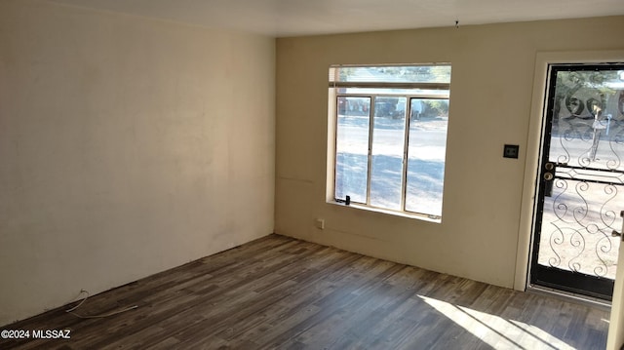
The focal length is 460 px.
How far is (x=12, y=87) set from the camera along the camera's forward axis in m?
3.13

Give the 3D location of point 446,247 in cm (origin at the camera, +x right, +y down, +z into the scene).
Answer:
(128, 69, 437)

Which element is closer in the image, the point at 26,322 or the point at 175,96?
the point at 26,322

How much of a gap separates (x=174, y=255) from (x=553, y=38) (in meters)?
3.82

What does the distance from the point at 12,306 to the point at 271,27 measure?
3139mm

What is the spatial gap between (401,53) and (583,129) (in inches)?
66.8

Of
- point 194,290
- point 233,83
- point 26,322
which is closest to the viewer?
point 26,322

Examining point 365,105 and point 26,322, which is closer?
point 26,322

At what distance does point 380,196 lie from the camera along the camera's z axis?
4836 mm

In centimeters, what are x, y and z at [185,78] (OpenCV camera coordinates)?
(-118, -90, 430)

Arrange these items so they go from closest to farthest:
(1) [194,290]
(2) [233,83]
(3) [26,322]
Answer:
(3) [26,322]
(1) [194,290]
(2) [233,83]

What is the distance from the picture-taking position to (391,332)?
327 centimetres

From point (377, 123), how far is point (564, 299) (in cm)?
231

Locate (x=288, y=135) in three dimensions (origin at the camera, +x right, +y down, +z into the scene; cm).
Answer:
(-28, -46, 529)

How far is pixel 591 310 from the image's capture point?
366 cm

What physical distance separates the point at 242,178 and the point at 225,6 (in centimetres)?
215

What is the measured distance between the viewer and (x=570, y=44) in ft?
11.7

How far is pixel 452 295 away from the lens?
12.8ft

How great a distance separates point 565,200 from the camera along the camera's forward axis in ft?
12.5

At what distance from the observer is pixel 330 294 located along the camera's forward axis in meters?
3.89

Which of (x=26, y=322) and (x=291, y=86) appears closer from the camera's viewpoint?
(x=26, y=322)

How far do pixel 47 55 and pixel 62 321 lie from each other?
1.93 m

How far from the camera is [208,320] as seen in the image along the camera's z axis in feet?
11.2
